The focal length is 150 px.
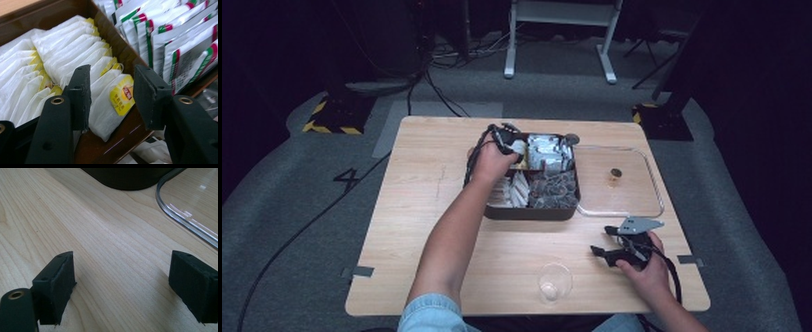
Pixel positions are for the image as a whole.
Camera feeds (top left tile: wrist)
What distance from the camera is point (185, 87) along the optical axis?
0.437ft

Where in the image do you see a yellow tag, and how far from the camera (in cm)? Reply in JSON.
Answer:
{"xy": [111, 99], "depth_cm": 12.9}

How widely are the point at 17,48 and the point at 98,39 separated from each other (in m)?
0.071

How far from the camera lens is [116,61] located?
14.3 cm

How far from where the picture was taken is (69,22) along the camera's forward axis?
0.135 metres

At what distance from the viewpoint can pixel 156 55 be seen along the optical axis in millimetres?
126

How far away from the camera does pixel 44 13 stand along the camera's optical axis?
12.4 cm

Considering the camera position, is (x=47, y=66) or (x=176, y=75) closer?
(x=47, y=66)

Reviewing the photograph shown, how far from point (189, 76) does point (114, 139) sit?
0.269ft

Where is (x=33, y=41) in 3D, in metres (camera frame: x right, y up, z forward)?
(-0.064, 0.035, 0.123)

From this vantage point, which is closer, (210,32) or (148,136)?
(148,136)

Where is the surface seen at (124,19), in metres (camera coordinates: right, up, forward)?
(0.013, 0.054, 0.130)

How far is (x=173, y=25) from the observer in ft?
0.404

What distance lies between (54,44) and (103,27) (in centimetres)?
4.8

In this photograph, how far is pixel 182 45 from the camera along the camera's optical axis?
12.4cm

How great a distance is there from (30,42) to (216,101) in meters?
0.162

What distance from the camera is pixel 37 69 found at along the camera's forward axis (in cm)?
12.2
